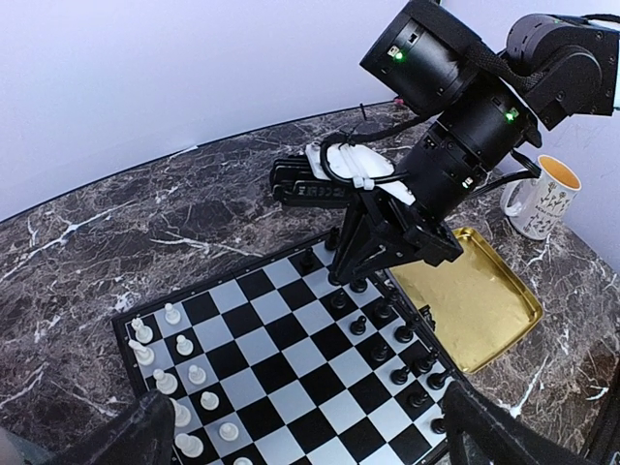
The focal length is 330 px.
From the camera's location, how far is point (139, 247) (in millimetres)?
384

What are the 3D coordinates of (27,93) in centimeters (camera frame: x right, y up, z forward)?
(-38.8, 19.8, 32.8)

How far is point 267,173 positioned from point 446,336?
1.123 feet

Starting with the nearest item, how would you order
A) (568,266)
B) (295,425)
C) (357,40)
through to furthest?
(295,425) → (568,266) → (357,40)

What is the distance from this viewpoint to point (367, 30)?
2.000 feet

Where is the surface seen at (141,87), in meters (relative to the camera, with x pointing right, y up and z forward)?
(-0.248, 0.227, 0.441)

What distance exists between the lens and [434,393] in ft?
0.909

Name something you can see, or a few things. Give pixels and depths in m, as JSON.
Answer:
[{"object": "glazed white mug", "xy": [542, 199], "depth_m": 0.413}]

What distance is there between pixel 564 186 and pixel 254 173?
1.554ft

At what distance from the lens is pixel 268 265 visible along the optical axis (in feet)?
1.205

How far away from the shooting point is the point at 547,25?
0.142 m

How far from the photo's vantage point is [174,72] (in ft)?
1.500

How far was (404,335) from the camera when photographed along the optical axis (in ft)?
1.031

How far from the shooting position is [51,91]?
35.2 cm

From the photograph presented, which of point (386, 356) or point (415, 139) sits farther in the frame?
point (415, 139)

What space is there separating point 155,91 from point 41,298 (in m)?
0.348

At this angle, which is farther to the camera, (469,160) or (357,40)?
(357,40)

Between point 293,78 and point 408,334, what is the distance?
509mm
